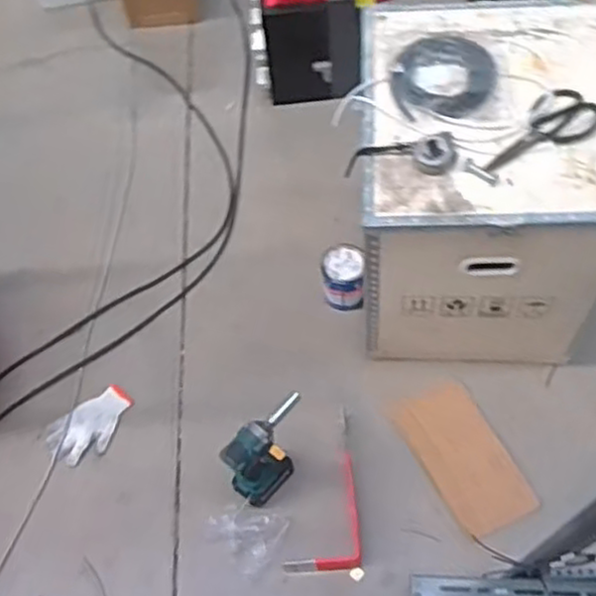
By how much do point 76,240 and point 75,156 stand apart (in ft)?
1.03

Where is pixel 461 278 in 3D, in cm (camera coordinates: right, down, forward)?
(31.0, -3.6, 136.0)

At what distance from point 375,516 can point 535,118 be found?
34.39 inches

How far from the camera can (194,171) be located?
6.786 feet

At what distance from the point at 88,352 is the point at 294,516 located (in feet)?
2.20

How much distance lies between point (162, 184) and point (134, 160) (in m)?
0.13

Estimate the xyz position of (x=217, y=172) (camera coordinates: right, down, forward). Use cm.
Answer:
(-22.6, -35.1, 205.6)

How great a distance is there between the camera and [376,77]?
4.512ft

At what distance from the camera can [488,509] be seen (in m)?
1.53

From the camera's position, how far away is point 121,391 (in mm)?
1723

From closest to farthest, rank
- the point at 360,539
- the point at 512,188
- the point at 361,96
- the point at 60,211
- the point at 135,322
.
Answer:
the point at 512,188 → the point at 361,96 → the point at 360,539 → the point at 135,322 → the point at 60,211

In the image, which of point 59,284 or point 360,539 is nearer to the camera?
point 360,539

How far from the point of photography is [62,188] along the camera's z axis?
2068mm

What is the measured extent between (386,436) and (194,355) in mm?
516

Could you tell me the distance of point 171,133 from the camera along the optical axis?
2.14m

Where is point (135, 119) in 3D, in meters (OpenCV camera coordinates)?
(-0.486, -0.528, 2.194)

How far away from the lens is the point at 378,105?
1365 mm

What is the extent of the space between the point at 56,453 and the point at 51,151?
3.174 ft

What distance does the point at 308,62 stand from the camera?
2056 mm

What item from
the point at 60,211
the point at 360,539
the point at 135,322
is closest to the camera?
the point at 360,539

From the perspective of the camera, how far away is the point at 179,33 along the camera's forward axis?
2.37m

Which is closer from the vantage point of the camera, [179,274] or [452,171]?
[452,171]

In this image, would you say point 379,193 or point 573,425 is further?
point 573,425
